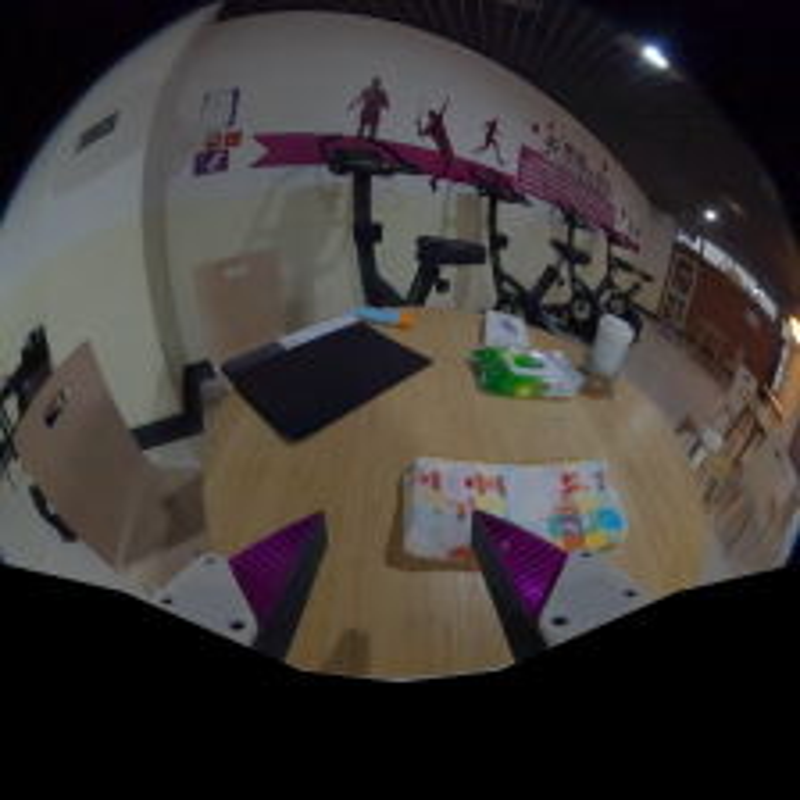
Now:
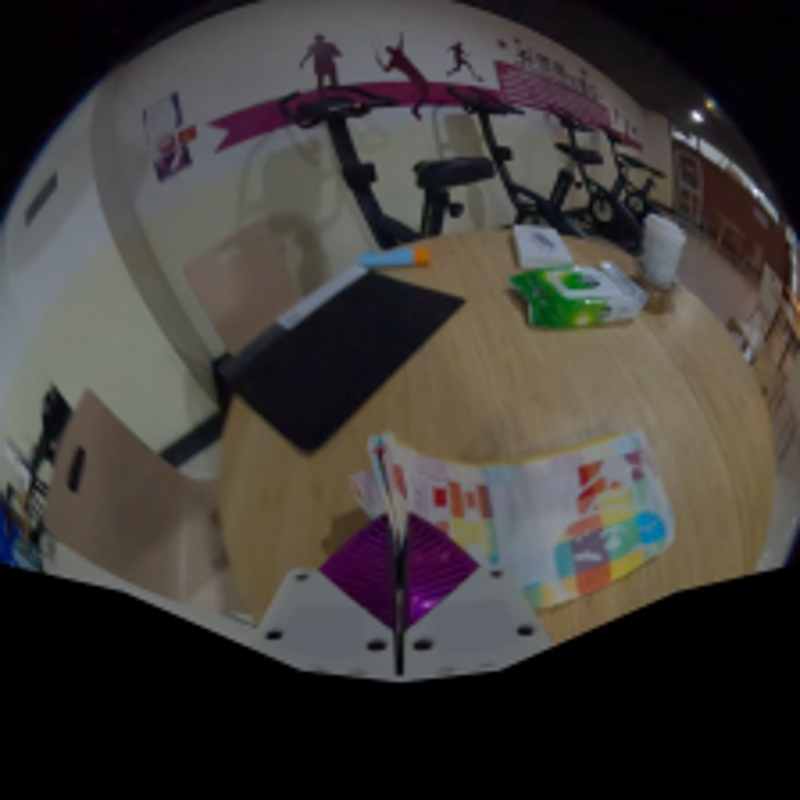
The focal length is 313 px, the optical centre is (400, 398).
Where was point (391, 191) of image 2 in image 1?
[390, 255]
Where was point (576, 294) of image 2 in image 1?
[523, 371]
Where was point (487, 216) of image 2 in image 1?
[470, 297]
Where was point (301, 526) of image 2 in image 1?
[276, 493]
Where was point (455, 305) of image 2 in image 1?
[424, 363]
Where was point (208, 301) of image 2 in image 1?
[206, 308]
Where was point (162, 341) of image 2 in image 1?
[152, 329]
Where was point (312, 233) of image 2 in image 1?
[309, 275]
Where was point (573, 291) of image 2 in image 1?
[520, 368]
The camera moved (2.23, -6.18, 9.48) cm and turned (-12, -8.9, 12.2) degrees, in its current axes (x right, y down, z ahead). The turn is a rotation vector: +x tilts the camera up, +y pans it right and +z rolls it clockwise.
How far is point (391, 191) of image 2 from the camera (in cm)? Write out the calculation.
Same point in image 1: (390, 255)
Lens distortion: too large to triangulate
Depth ≈ 171.9 cm
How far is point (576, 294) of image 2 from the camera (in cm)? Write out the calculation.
Same point in image 1: (523, 371)
Lens distortion: too large to triangulate
Depth ≈ 37.9 cm
